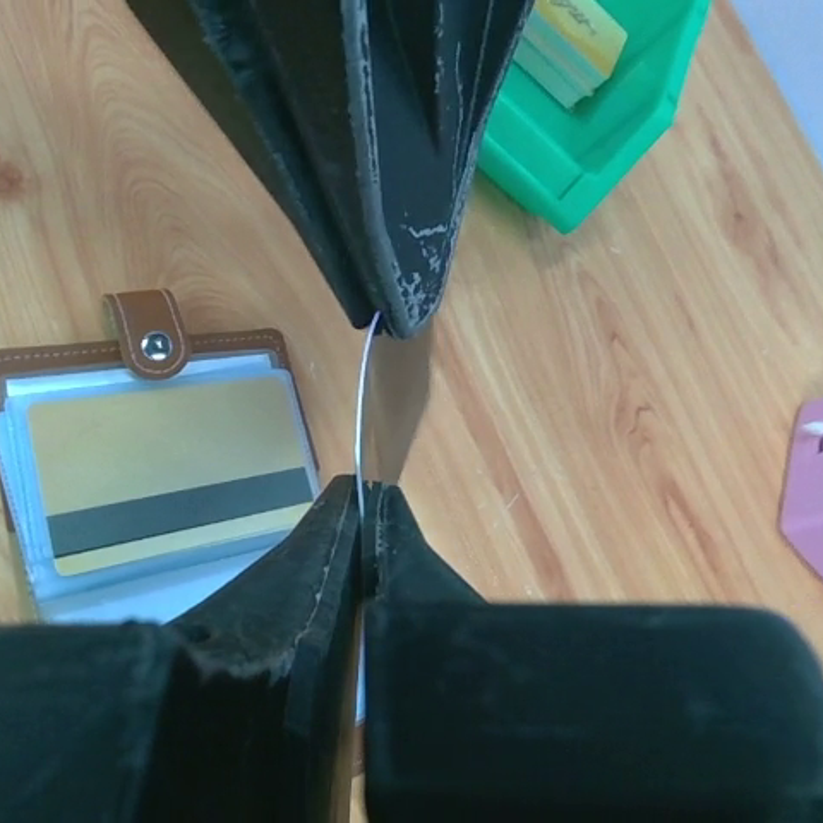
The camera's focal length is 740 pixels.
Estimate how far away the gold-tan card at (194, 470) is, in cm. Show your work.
Physical size ≈ 8.6 cm
Opposite edges: (41, 490), (306, 456)
Apparent size = √((306 - 41)² + (490 - 456)²) = 267 px
Distance = focal length · physical size / apparent size = 740 · 8.6 / 267 = 23.8 cm
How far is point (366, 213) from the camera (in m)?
0.124
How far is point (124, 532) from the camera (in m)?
0.224
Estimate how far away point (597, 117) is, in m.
0.406
